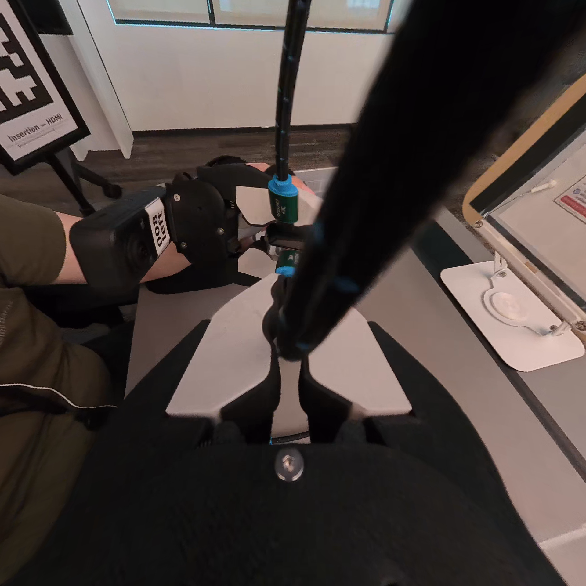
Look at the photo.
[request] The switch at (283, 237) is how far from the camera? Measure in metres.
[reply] 0.18
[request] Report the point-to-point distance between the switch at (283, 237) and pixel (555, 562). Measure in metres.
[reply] 0.46
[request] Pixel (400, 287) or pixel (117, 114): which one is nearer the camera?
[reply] pixel (400, 287)
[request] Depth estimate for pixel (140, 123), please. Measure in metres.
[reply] 2.28
